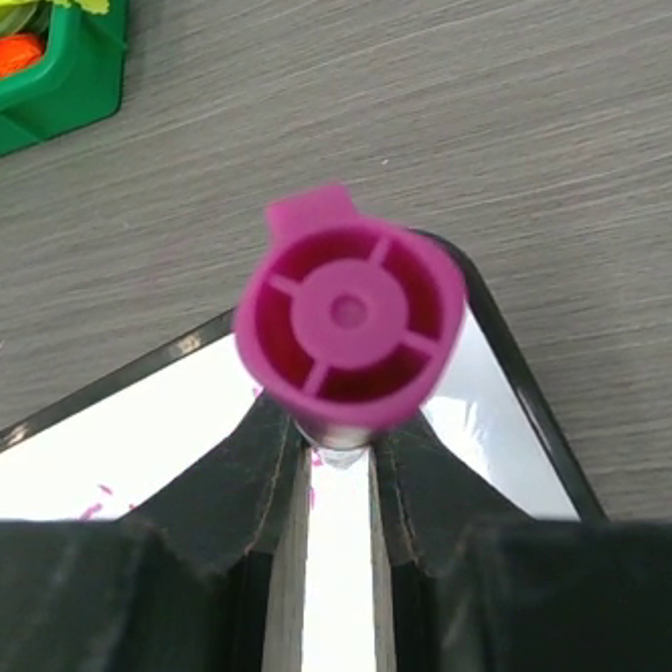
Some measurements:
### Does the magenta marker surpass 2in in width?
no

